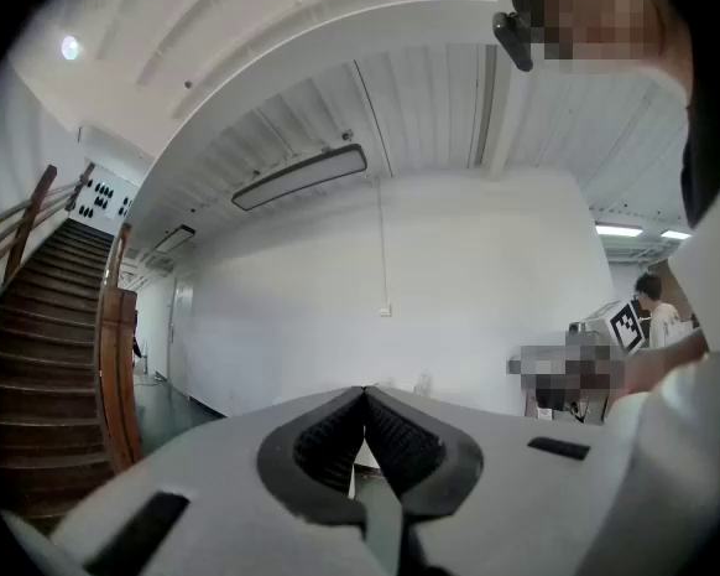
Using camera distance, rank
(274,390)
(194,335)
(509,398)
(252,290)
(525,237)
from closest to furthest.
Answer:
1. (509,398)
2. (525,237)
3. (274,390)
4. (252,290)
5. (194,335)

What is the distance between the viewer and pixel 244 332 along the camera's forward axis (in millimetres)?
1841

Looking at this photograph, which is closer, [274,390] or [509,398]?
[509,398]

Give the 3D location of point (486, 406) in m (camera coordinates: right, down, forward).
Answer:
(0.869, 0.809, 0.991)

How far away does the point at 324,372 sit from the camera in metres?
1.435

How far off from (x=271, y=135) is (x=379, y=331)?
69.17 inches

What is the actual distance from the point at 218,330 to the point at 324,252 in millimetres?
1739

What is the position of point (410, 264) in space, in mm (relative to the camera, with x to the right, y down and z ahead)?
(389, -185, 1418)

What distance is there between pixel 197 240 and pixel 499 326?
418.6 centimetres

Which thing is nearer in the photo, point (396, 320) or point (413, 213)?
point (396, 320)

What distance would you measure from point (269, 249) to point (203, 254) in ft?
5.543

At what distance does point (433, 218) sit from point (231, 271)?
7.878ft

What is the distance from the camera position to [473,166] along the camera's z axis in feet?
4.682

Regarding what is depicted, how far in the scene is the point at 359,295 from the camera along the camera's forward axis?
149.5 cm

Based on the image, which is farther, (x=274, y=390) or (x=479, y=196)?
(x=274, y=390)

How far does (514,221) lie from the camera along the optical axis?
121.2 centimetres

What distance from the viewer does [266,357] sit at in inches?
65.68

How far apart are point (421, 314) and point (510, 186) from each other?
4.620 feet

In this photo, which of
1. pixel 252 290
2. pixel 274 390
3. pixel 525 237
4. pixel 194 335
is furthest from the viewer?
pixel 194 335

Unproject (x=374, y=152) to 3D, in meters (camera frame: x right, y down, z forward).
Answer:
(0.118, -1.155, 1.404)

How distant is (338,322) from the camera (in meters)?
1.501

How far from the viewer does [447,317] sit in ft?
4.059

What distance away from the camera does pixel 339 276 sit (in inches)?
62.78
